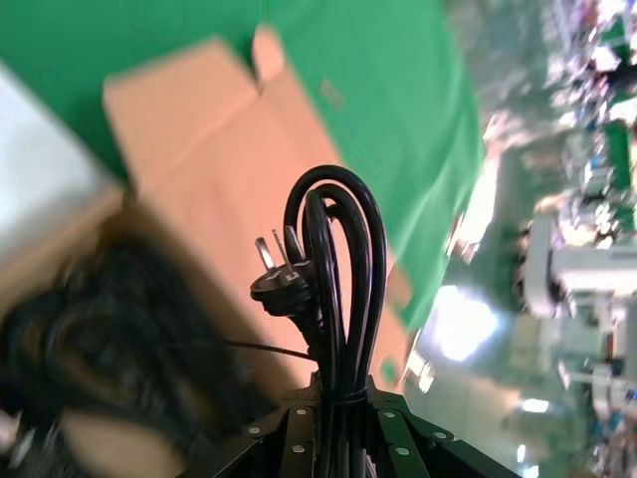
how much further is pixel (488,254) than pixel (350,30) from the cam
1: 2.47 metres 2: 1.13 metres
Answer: 1
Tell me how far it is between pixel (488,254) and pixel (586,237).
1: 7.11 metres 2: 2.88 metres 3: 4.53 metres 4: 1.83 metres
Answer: 4
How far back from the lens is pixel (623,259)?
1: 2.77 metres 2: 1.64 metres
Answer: 1
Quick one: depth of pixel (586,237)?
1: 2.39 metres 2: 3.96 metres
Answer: 2
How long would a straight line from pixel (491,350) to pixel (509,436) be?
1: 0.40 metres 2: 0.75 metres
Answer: 2
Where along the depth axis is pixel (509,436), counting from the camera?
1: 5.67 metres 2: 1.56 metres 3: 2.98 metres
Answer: 3
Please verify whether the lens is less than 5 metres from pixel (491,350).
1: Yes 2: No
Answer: 1
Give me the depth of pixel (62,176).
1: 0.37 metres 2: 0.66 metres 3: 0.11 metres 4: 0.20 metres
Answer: 4
